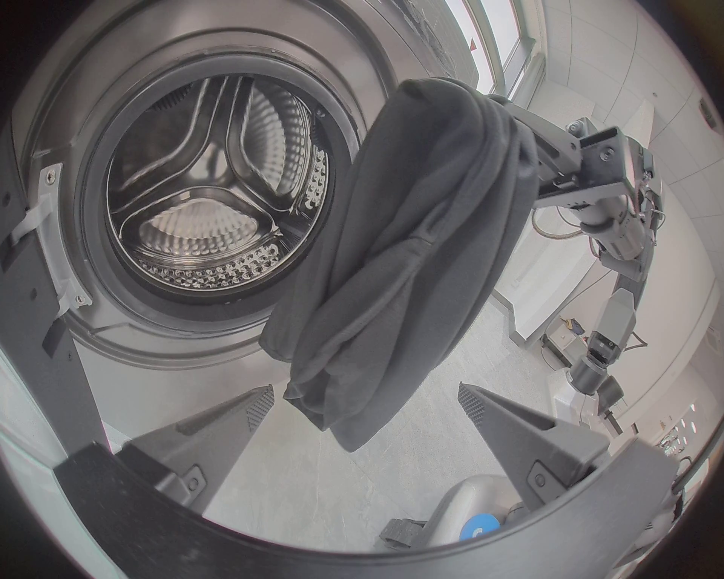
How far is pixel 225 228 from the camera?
0.41 metres

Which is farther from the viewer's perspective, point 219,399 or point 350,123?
point 219,399

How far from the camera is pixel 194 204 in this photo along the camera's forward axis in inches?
13.07

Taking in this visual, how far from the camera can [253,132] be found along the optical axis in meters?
0.31

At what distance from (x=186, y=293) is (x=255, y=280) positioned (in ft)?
0.39

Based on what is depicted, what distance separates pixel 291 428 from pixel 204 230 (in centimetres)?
53.2

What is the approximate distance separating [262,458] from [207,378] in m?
0.26

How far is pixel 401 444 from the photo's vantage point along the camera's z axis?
50.1 cm

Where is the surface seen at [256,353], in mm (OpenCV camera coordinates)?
(-191, 116, 323)

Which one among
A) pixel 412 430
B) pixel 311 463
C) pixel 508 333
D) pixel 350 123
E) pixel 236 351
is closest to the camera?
pixel 350 123

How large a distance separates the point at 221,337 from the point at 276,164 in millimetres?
414

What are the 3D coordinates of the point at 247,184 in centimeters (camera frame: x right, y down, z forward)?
(-26.9, -25.1, 39.1)

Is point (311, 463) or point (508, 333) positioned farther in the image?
point (508, 333)

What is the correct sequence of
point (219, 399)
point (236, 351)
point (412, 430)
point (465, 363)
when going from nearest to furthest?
point (236, 351) → point (219, 399) → point (412, 430) → point (465, 363)

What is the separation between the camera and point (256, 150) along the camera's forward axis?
0.35 metres

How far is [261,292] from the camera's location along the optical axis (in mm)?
312

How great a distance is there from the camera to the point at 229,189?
36.9cm

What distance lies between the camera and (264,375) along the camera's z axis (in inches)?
15.66

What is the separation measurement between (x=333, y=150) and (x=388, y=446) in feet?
2.31

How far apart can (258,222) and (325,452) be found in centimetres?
63.6

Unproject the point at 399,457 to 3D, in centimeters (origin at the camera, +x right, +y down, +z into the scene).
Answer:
(11.4, 49.7, 46.7)

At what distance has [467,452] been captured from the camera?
53.9 centimetres
